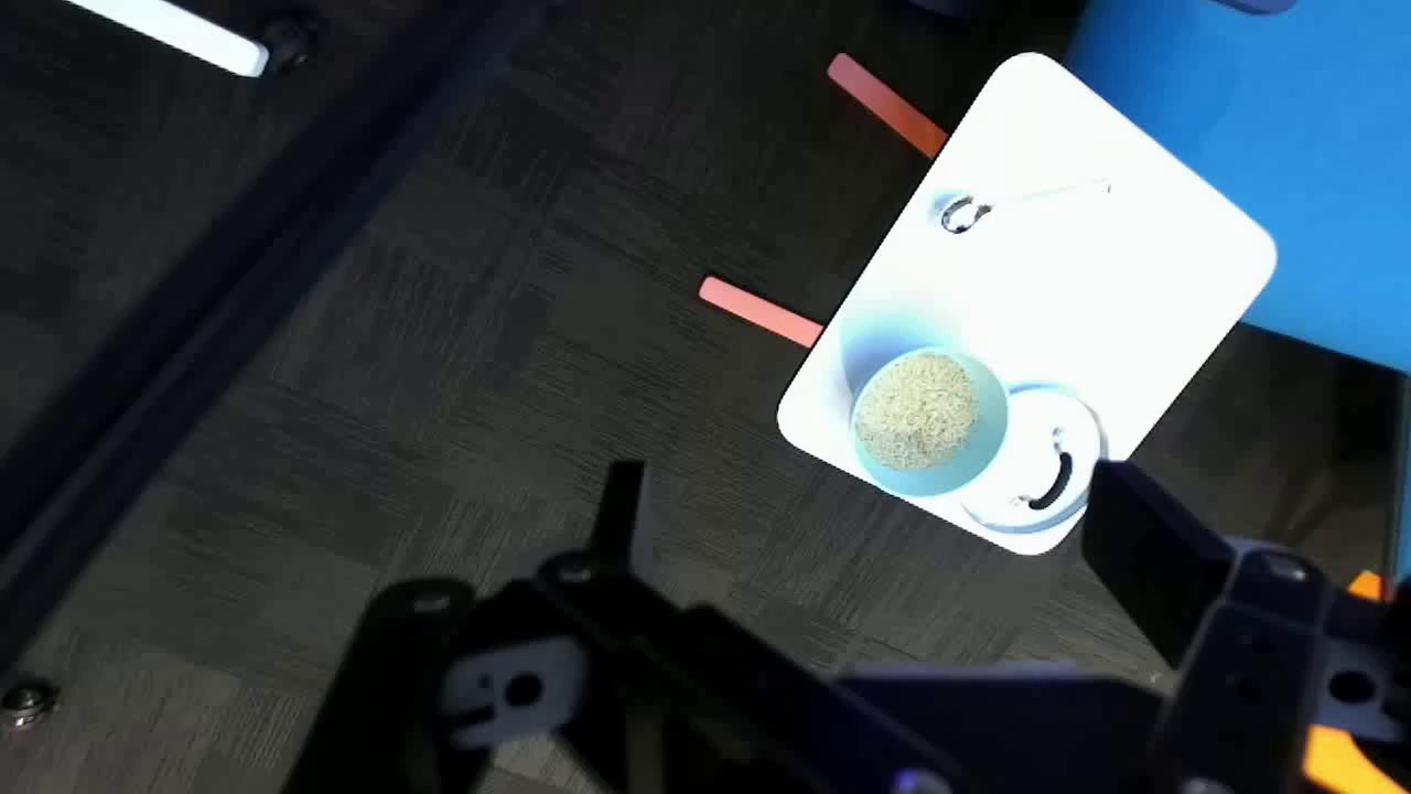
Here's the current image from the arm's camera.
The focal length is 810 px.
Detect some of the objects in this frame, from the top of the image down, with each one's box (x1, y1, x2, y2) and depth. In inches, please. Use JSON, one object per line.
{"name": "blue chair", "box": [1067, 0, 1411, 374], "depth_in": 36.0}
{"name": "metal spoon", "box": [936, 179, 1111, 234], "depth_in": 28.7}
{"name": "light blue bowl", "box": [850, 346, 1009, 497], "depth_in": 29.9}
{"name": "white lid", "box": [958, 384, 1107, 533], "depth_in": 33.0}

